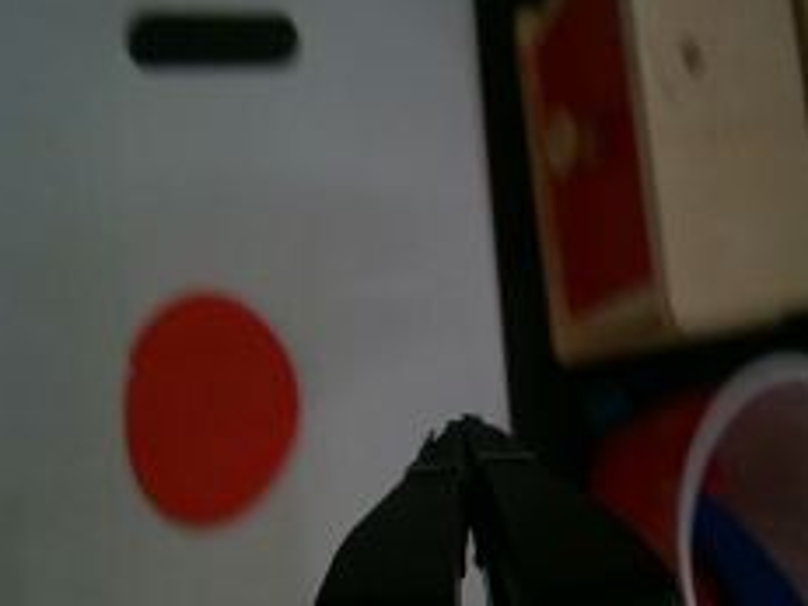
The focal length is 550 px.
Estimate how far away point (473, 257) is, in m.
0.29
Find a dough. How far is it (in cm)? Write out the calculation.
Pixel: (211, 408)
Edge pixels: (127, 411), (299, 411)
Span in the image = 299 - 127 = 172 px
Actual span: about 7.8 cm
Distance = focal length * actual span / span in the image = 550 * 7.8 / 172 = 24.9 cm
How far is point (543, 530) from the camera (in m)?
0.09
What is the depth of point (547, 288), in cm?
30.1
